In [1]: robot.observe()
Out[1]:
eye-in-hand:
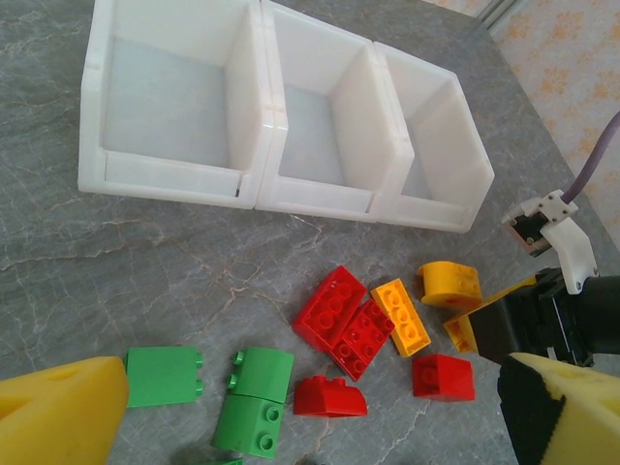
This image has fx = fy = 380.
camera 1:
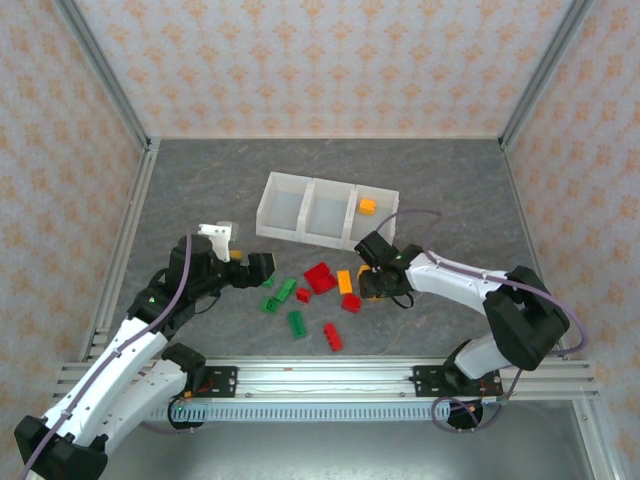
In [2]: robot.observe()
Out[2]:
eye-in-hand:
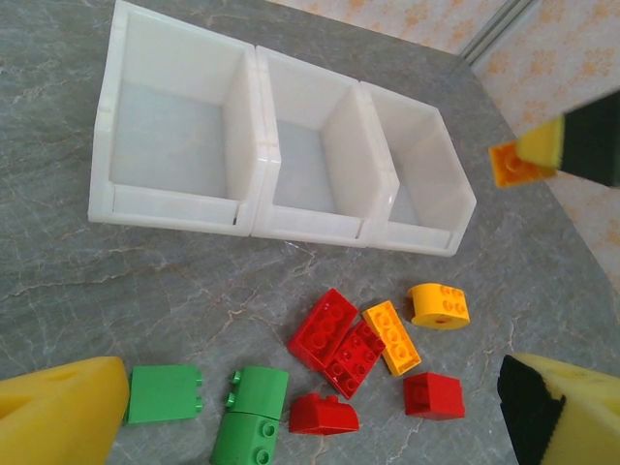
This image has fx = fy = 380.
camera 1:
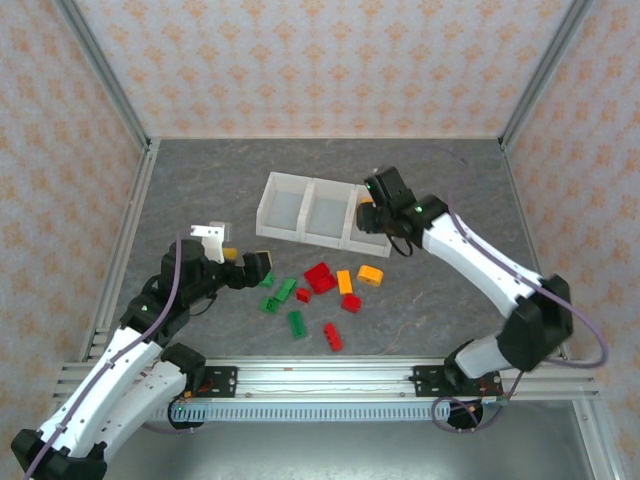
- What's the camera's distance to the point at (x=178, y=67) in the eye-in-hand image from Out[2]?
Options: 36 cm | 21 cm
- 36 cm
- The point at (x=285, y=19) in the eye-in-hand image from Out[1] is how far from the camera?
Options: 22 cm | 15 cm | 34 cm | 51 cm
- 34 cm
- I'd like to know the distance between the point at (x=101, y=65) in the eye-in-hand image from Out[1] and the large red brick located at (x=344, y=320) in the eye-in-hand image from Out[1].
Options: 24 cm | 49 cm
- 24 cm
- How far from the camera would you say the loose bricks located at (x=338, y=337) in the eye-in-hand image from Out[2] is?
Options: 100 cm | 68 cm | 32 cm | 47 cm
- 32 cm
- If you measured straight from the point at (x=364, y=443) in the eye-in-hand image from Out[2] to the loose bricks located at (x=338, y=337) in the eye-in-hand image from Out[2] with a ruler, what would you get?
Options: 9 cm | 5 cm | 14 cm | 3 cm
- 9 cm
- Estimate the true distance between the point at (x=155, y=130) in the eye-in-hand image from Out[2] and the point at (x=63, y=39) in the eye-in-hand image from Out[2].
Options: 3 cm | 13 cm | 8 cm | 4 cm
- 13 cm
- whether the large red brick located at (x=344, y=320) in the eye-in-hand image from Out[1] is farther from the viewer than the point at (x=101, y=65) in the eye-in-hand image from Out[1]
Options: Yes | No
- Yes
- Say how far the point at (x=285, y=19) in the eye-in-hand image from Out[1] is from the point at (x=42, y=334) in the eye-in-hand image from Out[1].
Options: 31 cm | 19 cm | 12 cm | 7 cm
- 31 cm
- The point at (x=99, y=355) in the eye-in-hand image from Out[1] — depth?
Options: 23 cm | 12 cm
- 23 cm
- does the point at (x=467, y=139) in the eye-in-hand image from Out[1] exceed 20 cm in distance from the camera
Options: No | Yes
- Yes
